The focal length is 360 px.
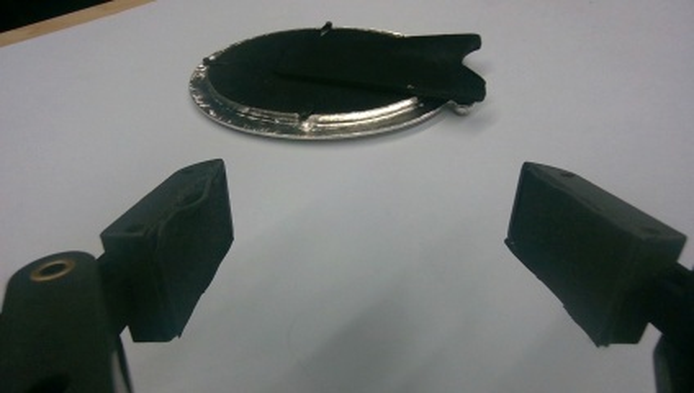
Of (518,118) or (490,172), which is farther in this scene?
(518,118)

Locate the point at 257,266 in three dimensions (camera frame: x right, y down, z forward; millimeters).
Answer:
(-35, 28, 143)

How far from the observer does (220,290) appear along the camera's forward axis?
0.136 metres

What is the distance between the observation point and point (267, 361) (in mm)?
118

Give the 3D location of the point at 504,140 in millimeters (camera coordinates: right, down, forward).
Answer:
(84, -29, 187)

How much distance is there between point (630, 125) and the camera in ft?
0.619

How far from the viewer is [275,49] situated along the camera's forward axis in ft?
0.804

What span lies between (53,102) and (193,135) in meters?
0.114

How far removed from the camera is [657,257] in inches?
2.45

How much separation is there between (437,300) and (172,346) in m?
0.095

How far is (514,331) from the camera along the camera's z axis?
0.397 ft

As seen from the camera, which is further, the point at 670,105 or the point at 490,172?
the point at 670,105

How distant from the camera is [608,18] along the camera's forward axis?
266 millimetres

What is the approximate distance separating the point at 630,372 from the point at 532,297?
0.034 metres

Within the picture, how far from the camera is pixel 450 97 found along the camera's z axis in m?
0.197

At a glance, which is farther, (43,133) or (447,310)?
(43,133)

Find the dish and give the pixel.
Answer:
(279, 123)

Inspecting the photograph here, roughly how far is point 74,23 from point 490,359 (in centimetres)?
41.7
